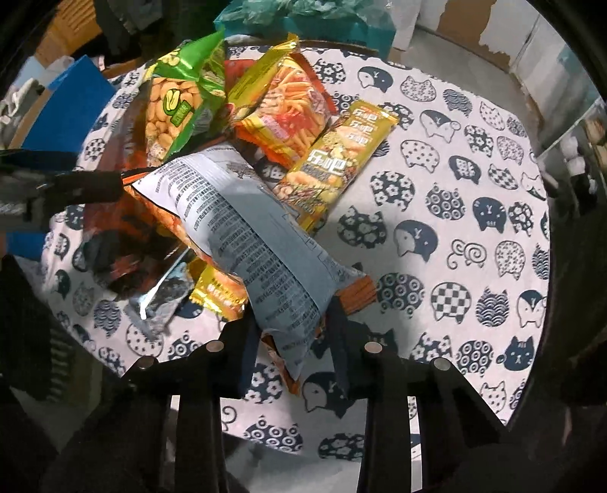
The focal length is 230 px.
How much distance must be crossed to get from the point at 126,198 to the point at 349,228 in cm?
16.8

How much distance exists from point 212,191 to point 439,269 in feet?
0.589

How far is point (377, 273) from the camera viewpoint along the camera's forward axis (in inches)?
6.93

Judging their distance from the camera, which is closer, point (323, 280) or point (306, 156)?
point (323, 280)

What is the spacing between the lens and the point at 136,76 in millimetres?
234

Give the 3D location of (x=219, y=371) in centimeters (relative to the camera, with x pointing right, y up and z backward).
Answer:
(-2.4, -4.1, -6.6)

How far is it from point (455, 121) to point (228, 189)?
25.0 centimetres

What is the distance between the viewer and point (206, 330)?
16.5 centimetres

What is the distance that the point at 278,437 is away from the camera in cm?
12.4

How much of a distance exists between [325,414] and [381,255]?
5.12 inches

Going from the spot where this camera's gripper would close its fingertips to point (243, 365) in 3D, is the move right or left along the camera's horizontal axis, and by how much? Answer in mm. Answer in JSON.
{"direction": "left", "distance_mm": 18}

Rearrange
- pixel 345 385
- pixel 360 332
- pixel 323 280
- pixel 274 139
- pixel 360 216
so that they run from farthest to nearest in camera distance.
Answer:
pixel 360 216, pixel 274 139, pixel 323 280, pixel 360 332, pixel 345 385

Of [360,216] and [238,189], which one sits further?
[360,216]

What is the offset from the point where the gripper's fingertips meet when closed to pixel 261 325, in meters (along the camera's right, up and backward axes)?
(-0.015, 0.002, 0.034)

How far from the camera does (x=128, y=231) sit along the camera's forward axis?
0.411ft

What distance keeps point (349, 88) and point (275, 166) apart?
12.7 centimetres

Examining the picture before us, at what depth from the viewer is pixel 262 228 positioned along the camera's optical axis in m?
0.099

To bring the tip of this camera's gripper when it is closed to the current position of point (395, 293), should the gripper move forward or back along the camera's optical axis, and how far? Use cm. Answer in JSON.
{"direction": "forward", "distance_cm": 4.1}

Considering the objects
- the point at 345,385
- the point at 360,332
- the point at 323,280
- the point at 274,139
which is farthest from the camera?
the point at 274,139

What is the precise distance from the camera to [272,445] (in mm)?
123

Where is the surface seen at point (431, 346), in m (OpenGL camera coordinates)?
(0.111, -0.082, -0.152)

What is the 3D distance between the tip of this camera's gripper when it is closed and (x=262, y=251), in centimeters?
4.9

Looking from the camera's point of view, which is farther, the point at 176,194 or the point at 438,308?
the point at 438,308

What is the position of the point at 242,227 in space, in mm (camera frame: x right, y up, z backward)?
(-22, 7, -96)

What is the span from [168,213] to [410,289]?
6.95 inches

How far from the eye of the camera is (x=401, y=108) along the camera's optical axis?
0.657 feet

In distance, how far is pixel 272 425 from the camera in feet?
0.420
